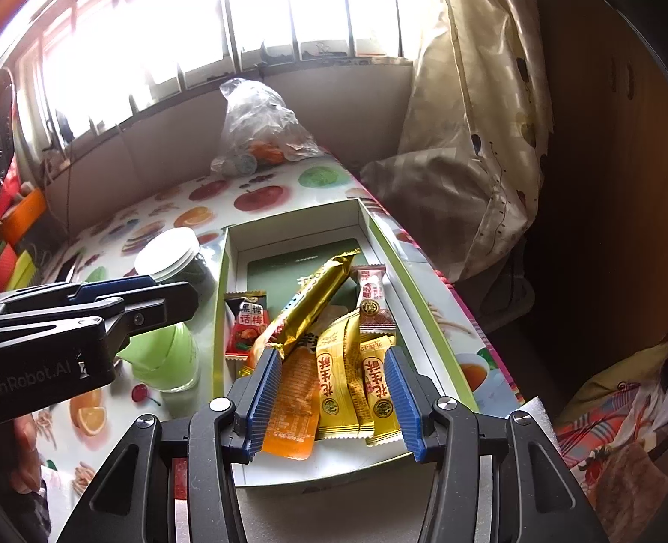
Say which is nearer to the lens: point [194, 203] or point [520, 322].
Answer: point [194, 203]
depth of point [243, 274]
(in cm) Round it.
Answer: 26
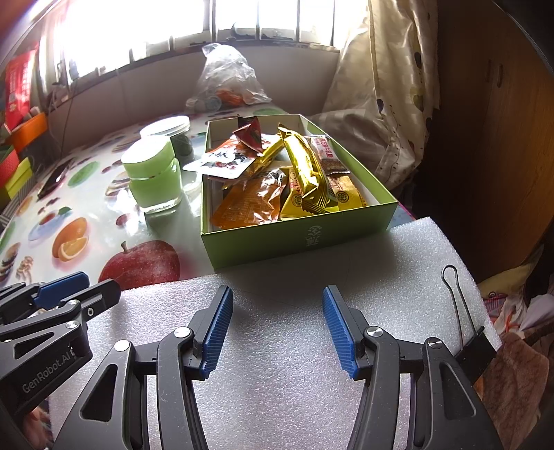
Say which is nearer to the lens: point [303, 224] or point [355, 317].
Answer: point [355, 317]
depth of point [416, 216]
(in cm) Round it.
Answer: 67
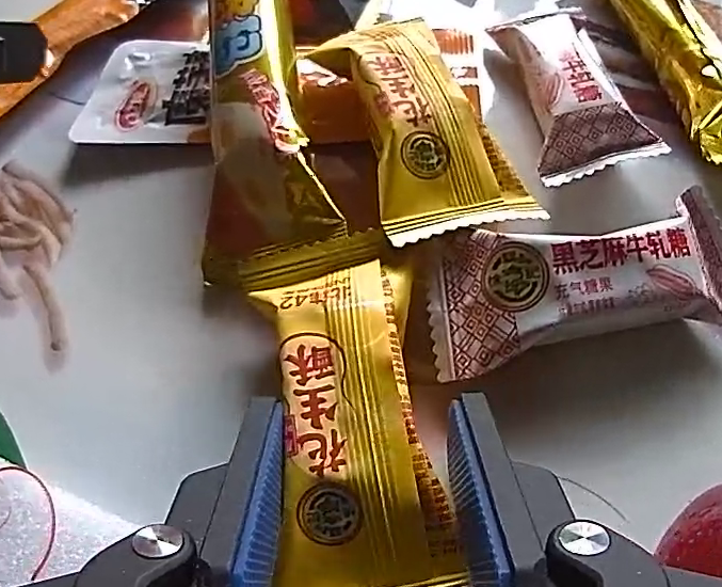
Say which is nearer to the lens: point [302, 187] or point [564, 27].
Answer: point [302, 187]
depth of point [159, 235]
(in cm) Round it.
Answer: 17
